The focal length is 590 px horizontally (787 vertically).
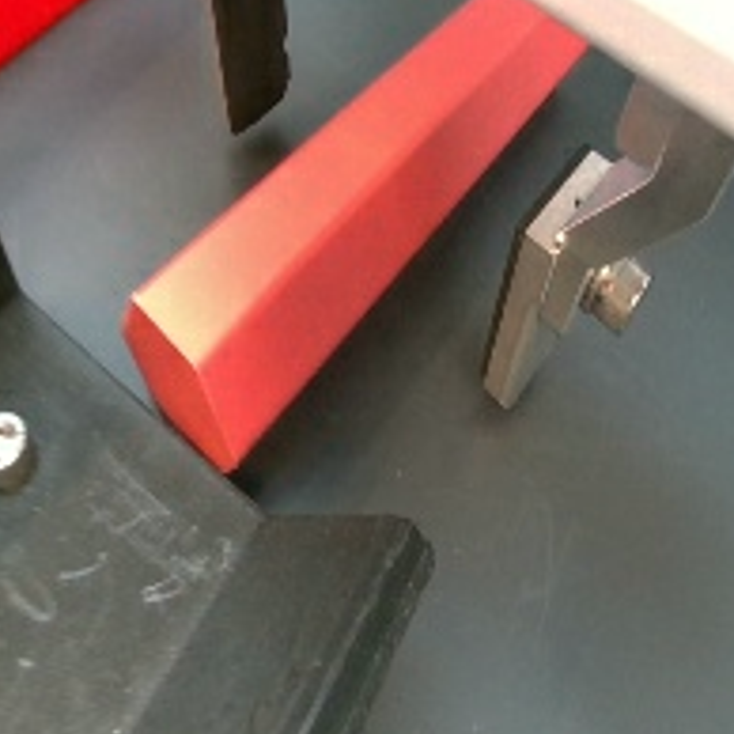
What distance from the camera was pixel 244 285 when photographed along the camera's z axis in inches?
4.12

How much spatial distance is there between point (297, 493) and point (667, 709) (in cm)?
7.3

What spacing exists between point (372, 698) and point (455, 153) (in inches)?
3.71

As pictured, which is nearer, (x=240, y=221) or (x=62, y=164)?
(x=240, y=221)

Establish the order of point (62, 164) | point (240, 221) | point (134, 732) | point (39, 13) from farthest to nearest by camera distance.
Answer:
point (39, 13)
point (62, 164)
point (240, 221)
point (134, 732)

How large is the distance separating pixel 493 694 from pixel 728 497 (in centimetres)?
6.3

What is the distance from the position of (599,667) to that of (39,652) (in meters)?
0.097

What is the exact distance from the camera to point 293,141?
16.9cm

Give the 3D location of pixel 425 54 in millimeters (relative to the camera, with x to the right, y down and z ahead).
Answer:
(14, -58, 143)

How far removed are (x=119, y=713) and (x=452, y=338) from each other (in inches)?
3.54

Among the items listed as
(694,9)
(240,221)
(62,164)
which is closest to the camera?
(694,9)

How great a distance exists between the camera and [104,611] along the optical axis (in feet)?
0.327

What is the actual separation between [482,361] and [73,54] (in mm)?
146

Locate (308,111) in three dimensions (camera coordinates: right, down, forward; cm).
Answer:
(-1.8, -5.8, 17.6)

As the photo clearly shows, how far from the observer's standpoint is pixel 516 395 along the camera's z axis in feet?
0.425

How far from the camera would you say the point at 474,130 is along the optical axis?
0.459ft

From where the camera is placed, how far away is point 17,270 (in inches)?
5.46

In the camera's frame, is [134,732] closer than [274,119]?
Yes

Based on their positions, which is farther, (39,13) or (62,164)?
(39,13)

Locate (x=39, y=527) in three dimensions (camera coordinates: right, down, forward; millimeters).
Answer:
(-59, 22, 104)

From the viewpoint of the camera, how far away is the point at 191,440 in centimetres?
11.7

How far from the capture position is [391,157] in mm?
124

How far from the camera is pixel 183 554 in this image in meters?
0.105
